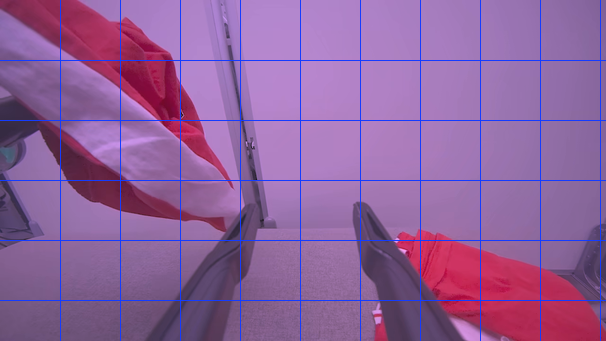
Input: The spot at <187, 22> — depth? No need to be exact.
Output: 59 cm.
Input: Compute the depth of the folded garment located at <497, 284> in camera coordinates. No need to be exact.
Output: 24 cm.
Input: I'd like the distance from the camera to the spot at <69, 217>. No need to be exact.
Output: 87 cm.
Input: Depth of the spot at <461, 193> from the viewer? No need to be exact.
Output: 64 cm.
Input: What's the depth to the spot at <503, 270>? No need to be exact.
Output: 27 cm.
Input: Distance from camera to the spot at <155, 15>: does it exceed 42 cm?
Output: Yep.
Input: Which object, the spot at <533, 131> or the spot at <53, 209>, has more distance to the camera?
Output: The spot at <53, 209>.
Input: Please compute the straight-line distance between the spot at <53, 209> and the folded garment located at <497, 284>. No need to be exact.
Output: 134 cm.
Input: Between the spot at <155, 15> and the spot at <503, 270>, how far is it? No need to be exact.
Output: 88 cm.
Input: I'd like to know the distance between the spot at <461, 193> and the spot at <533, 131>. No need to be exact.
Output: 23 cm.
